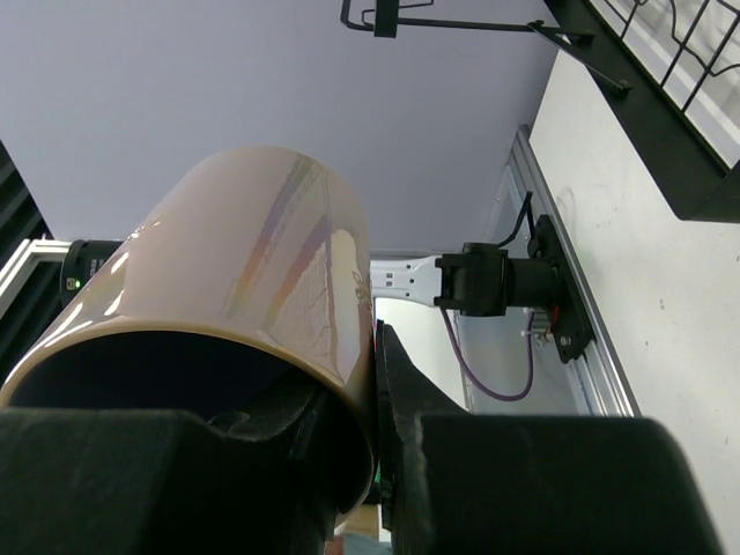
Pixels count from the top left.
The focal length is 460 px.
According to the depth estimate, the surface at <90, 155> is 77 centimeters from the camera.
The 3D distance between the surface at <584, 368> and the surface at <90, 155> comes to 83 centimeters.
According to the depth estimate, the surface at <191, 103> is 70 centimeters from the camera.
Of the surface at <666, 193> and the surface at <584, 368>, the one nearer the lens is the surface at <666, 193>.
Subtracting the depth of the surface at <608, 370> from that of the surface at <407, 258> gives 49 centimeters.
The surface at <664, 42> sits 39 centimeters from the camera.
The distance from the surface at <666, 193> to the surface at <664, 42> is 20 centimeters.
